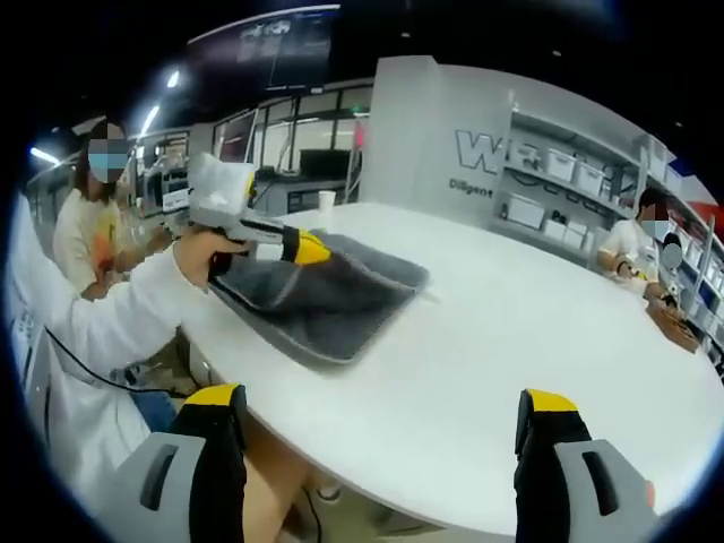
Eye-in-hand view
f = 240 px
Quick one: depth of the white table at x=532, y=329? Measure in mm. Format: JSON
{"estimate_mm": 361}

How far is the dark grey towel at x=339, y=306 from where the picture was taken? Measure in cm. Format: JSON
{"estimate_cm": 35}

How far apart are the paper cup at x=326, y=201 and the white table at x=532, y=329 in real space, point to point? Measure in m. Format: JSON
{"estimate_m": 0.85}

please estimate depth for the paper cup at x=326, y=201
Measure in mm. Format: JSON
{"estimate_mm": 932}

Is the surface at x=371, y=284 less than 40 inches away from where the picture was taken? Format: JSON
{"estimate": true}

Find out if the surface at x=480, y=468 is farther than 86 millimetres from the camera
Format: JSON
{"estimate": true}

